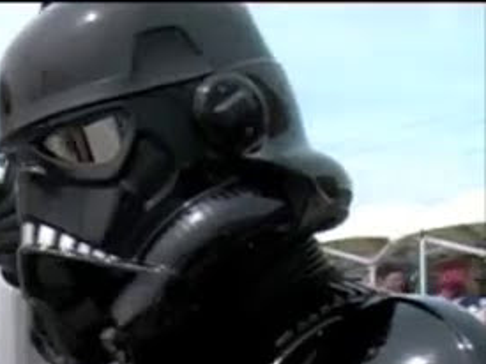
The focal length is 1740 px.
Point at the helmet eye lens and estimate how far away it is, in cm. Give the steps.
Position in the image: (87, 142)
Edges: (43, 149), (124, 133)
Size in the image = √((124 − 43)² + (149 − 133)²) = 83 px
True size ≈ 7.1 cm
Distance from the camera = focal length × true size ÷ size in the image = 1740 × 7.1 ÷ 83 = 148.8 cm
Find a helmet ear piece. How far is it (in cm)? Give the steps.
Position in the image: (230, 113)
Edges: (214, 75), (246, 152)
Size in the image = √((246 − 214)² + (152 − 75)²) = 83 px
True size ≈ 7.1 cm
Distance from the camera = focal length × true size ÷ size in the image = 1740 × 7.1 ÷ 83 = 148.8 cm
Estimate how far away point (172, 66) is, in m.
1.491
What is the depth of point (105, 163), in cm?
148.7
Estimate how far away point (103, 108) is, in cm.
148.3
